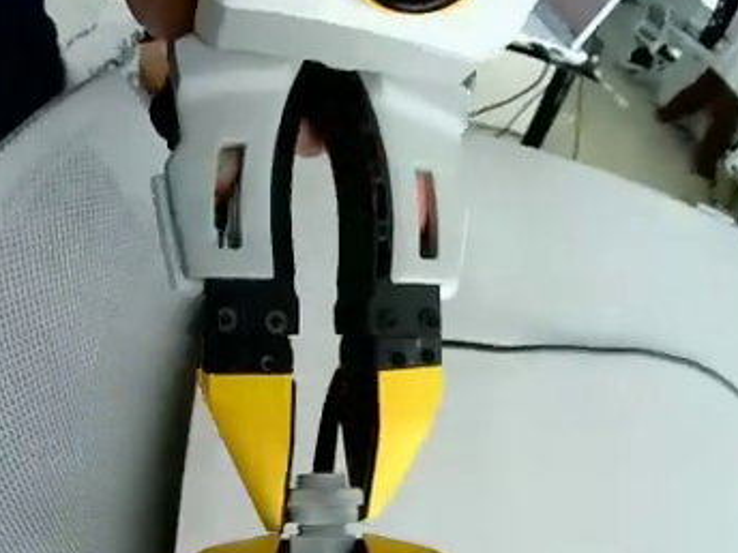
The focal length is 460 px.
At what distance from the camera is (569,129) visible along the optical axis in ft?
7.630

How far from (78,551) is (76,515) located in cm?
2.2

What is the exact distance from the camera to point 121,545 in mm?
200

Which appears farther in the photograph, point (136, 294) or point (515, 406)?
point (515, 406)

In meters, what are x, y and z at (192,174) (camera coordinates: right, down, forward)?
(-0.041, -0.025, 0.099)

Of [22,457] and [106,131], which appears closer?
[22,457]

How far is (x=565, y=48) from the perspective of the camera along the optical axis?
43.0cm

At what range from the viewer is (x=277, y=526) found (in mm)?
106

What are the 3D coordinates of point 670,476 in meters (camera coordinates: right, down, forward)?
(0.280, 0.168, 0.315)

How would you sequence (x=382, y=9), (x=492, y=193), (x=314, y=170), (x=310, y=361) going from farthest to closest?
1. (x=492, y=193)
2. (x=314, y=170)
3. (x=310, y=361)
4. (x=382, y=9)

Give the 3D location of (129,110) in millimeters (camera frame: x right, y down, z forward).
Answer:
(-148, -111, 248)

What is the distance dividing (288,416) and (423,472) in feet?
0.659

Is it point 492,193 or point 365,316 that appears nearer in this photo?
point 365,316

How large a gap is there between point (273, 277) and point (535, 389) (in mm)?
289

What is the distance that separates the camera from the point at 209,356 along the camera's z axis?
0.098 metres

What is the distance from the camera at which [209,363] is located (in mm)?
98

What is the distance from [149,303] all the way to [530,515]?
0.300m

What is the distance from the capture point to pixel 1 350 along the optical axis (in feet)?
0.538

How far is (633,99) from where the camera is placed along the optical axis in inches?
122.49

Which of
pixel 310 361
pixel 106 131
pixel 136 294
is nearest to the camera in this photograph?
pixel 106 131

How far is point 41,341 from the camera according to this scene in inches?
7.45

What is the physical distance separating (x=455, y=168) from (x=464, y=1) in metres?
0.054

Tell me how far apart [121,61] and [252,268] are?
2.222 feet
